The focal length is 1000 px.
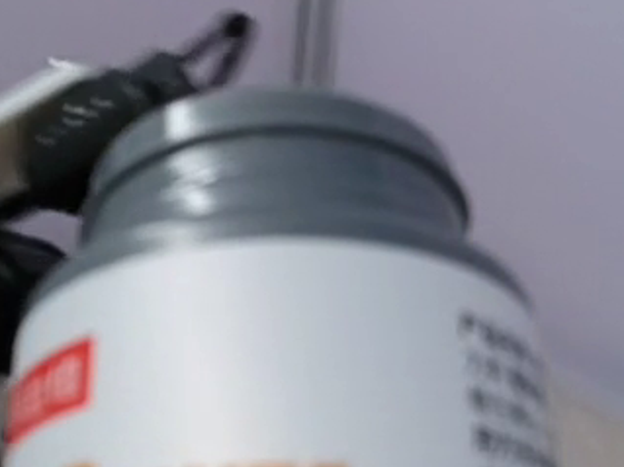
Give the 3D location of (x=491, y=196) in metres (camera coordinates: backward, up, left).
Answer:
(-0.860, 0.032, -0.156)

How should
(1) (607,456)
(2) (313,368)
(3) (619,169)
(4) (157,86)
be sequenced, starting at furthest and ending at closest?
(3) (619,169) > (1) (607,456) > (4) (157,86) > (2) (313,368)

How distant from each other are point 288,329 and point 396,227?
0.01 metres

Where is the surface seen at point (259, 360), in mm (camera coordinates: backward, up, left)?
(-71, -9, 4)

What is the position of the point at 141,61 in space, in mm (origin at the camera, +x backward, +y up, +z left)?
(-271, 48, 47)

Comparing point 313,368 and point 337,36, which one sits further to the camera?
point 337,36

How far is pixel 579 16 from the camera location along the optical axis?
2.501ft

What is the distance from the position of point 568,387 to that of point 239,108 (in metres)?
0.71

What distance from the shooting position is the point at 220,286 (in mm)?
74

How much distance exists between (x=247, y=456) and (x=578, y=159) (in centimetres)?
74.8

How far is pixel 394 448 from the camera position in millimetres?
69

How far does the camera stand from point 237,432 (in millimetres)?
68

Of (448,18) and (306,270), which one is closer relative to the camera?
(306,270)

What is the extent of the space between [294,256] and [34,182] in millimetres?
211

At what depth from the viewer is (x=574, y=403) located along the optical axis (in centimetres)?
73.0

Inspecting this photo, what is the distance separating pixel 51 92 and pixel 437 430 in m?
0.22

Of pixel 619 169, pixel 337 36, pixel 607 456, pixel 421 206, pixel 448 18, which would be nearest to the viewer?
pixel 421 206

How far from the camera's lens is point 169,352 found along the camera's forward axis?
0.07 m

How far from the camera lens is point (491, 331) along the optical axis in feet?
0.27

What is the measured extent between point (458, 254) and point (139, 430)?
0.099 ft

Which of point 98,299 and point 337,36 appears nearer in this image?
point 98,299

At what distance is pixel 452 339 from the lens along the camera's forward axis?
77 mm

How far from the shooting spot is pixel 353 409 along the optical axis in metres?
0.07
